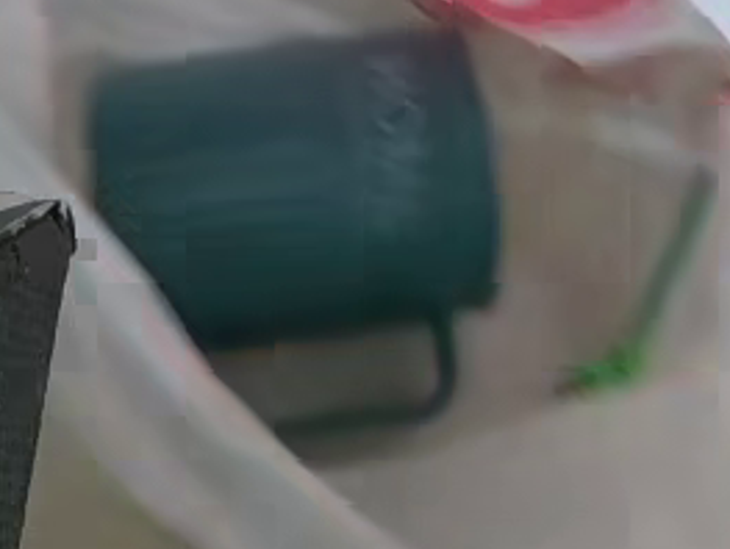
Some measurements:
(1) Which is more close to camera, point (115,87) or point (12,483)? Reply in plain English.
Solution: The nearer one is point (12,483).
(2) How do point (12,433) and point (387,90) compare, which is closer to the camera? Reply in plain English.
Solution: Pretty sure it's point (12,433).
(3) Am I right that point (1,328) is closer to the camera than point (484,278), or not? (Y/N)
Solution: Y
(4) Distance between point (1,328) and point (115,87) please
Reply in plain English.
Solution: Best guess: 5.8 inches.
